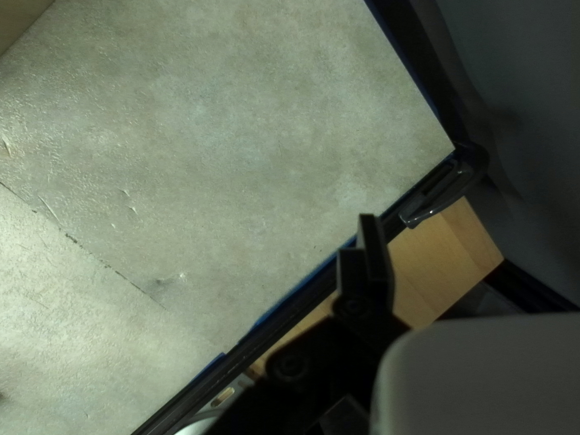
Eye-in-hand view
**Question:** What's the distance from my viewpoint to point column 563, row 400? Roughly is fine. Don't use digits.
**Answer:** six centimetres

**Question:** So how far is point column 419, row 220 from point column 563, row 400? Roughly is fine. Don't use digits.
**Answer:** thirty-five centimetres

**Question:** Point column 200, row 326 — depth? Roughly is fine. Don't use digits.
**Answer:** forty-two centimetres

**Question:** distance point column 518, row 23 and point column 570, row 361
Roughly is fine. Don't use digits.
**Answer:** thirty-five centimetres

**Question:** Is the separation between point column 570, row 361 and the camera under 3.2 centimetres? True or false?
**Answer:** false

